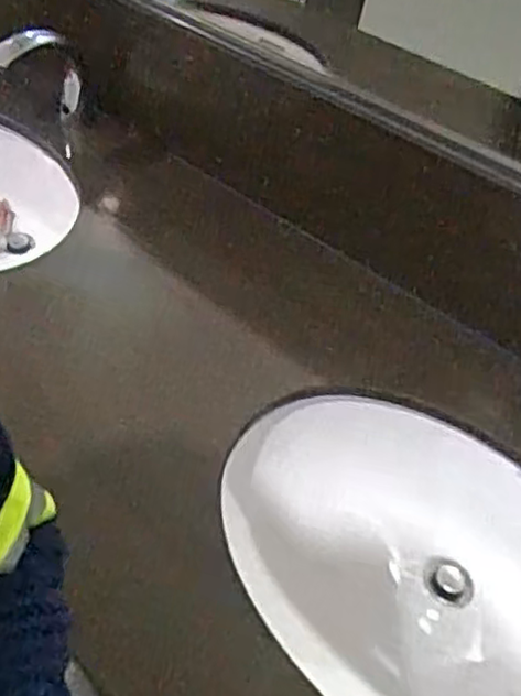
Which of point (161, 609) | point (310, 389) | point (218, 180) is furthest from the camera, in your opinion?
point (218, 180)

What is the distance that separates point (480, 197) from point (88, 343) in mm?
481

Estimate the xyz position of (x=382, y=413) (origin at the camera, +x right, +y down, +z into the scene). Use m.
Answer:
(0.138, 0.071, 0.933)

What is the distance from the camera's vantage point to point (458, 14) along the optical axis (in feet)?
4.12

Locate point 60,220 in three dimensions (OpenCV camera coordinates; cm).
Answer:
(-32.7, -20.7, 121.3)

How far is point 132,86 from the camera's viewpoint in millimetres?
1122

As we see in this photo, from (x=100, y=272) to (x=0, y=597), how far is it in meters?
0.65

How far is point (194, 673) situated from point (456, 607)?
1.270ft

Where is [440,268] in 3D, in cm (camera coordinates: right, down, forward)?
(21.7, -10.1, 96.8)

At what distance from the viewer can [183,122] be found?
1.11 metres

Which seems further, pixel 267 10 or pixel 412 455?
pixel 267 10

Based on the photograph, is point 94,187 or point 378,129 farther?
point 94,187

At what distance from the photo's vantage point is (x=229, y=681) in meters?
0.69

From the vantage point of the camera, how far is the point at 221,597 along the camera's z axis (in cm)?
72.8

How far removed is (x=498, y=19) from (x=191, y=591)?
3.195ft

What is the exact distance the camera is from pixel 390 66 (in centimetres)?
146.3

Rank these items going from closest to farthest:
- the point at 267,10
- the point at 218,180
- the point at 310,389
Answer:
the point at 310,389, the point at 218,180, the point at 267,10

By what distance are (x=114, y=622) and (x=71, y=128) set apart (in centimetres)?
78.3

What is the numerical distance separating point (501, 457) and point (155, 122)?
0.66m

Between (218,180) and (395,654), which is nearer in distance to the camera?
(395,654)

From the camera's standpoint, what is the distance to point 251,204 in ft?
3.62

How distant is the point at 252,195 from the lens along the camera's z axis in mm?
1104

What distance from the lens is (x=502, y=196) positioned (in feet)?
2.83
